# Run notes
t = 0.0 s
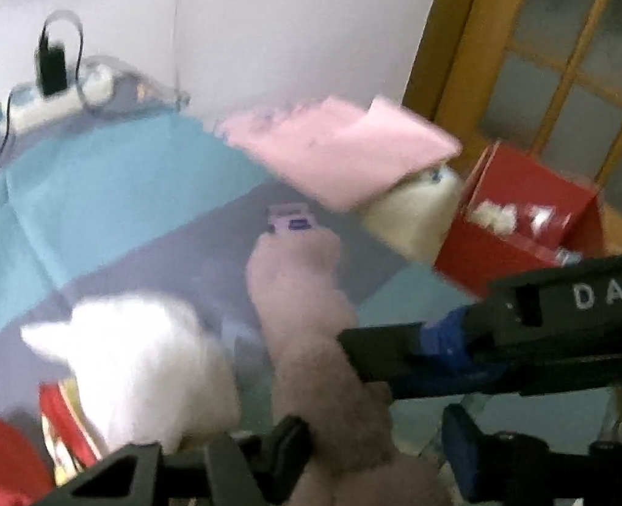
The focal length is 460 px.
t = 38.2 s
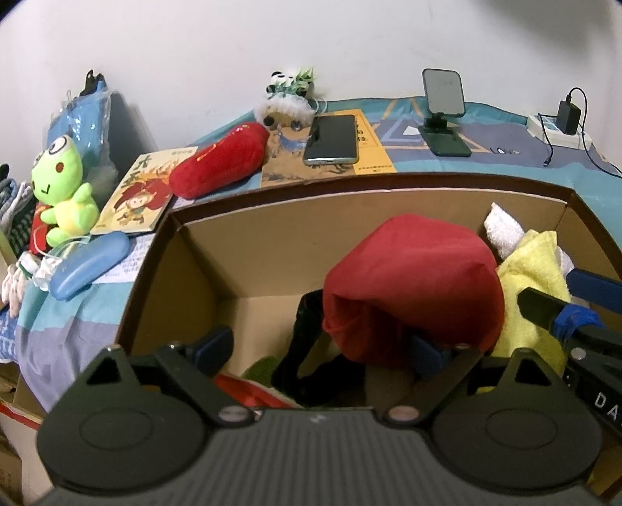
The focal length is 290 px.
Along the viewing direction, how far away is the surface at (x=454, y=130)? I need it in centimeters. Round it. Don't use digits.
Forty-four centimetres.

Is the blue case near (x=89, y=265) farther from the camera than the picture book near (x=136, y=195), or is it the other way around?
The picture book.

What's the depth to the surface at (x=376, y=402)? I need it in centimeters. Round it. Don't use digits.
Sixteen centimetres.

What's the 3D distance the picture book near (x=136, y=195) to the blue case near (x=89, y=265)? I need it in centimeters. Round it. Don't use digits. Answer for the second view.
Fourteen centimetres.

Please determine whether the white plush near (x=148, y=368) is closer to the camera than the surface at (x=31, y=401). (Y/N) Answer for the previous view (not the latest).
Y.

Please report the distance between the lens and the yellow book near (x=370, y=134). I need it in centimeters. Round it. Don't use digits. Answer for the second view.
Forty-two centimetres.

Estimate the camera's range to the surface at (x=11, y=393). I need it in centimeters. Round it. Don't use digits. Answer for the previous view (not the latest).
Twenty-three centimetres.

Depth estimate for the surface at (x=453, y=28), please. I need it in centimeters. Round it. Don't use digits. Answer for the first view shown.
One hundred nineteen centimetres.

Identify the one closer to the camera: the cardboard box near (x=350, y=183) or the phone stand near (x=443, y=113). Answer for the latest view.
The cardboard box.

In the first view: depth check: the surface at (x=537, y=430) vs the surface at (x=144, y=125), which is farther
The surface at (x=144, y=125).

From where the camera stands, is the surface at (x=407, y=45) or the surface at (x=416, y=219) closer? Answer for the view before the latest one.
The surface at (x=416, y=219).

